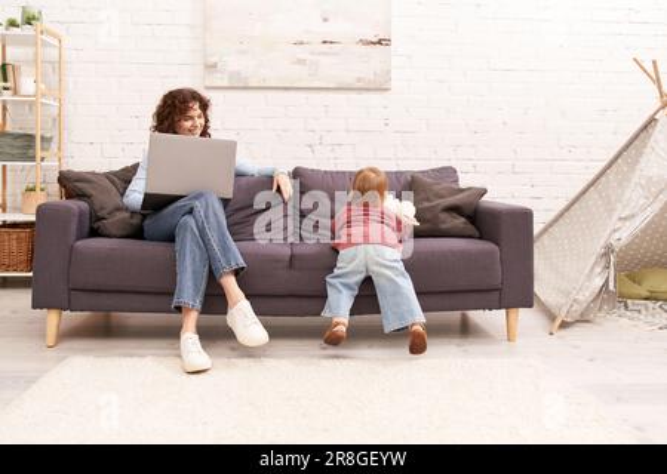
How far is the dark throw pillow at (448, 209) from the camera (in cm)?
301.6
